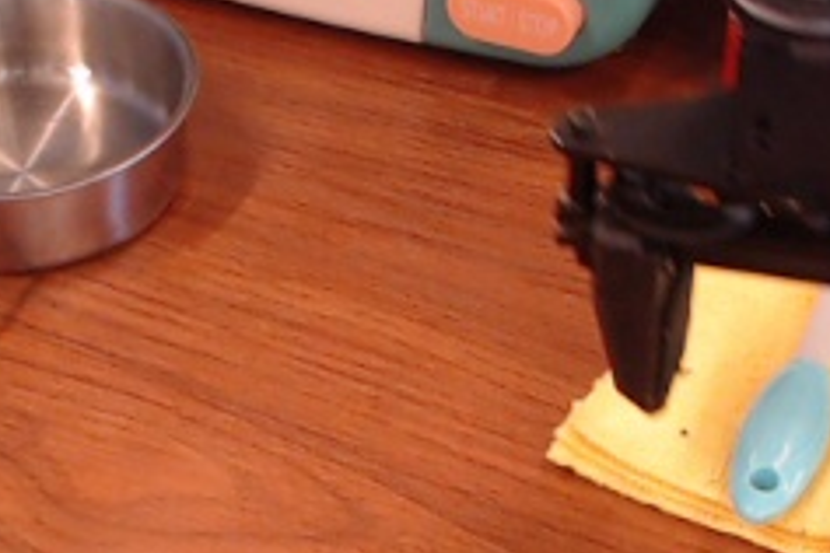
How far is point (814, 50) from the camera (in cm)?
38.2
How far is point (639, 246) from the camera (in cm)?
42.5
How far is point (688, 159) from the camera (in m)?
0.41
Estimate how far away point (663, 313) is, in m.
0.44
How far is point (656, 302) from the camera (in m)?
0.43
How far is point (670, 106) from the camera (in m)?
0.43
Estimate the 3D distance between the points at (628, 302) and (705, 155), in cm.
3.6
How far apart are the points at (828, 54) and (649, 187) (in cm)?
5.5
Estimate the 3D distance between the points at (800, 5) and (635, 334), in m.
0.09
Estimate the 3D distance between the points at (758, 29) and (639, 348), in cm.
8.3
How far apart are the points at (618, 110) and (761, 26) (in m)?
0.06
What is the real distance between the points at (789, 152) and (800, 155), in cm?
0.2
